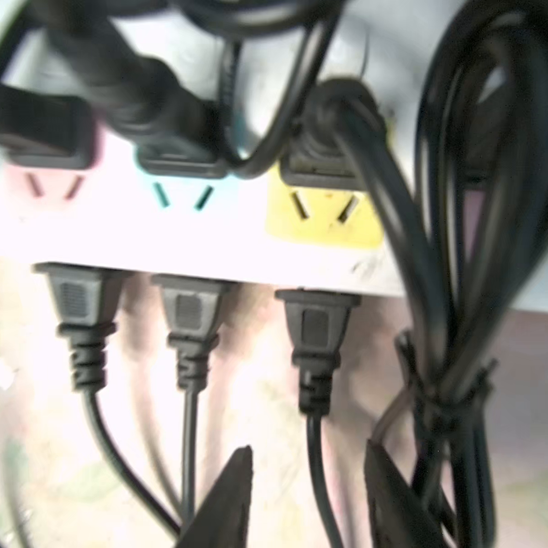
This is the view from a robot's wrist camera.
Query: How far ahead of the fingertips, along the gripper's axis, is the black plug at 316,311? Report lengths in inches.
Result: 0.9 inches.
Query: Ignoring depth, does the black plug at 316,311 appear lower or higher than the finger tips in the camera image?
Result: Higher.
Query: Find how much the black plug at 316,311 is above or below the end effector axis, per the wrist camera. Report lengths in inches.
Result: Up: 1.4 inches.
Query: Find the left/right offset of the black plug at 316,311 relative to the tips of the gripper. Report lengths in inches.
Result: Right: 0.2 inches.
